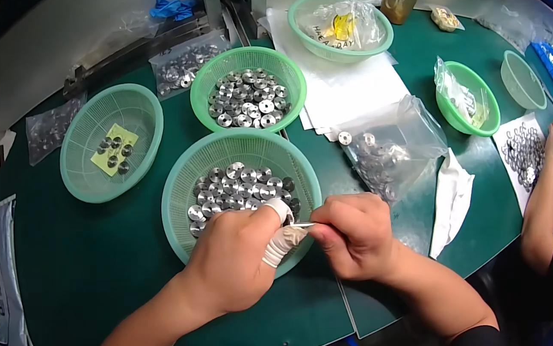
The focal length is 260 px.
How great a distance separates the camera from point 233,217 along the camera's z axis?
0.699ft

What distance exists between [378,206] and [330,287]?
15.7 centimetres

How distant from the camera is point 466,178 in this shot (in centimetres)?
37.6

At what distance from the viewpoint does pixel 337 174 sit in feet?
1.258

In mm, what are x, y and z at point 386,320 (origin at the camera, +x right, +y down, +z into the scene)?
(162, 211, 314)

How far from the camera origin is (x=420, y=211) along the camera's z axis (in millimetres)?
365

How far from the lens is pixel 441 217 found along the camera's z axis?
0.361m

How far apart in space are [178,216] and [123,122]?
219 millimetres

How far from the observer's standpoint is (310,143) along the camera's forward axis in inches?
15.56

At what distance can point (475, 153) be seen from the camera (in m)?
0.408

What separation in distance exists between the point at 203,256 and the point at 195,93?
246 millimetres

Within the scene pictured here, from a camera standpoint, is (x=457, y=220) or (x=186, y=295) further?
(x=457, y=220)

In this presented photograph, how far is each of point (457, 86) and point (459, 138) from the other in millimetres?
109

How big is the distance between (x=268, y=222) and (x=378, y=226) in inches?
3.85

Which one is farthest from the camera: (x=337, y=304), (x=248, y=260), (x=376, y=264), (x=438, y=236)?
(x=438, y=236)

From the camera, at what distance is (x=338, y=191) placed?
372mm

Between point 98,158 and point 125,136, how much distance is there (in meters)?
0.063

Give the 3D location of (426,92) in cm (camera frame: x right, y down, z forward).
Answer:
(29.2, -16.6, 44.0)

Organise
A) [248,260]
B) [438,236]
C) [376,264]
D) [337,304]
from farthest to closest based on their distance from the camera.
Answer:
1. [438,236]
2. [337,304]
3. [376,264]
4. [248,260]

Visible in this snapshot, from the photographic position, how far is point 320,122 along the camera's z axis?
0.406 metres

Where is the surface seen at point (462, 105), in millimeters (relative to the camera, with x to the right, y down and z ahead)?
(358, -140, 404)

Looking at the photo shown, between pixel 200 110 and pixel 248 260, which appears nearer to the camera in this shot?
pixel 248 260

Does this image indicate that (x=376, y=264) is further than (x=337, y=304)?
No
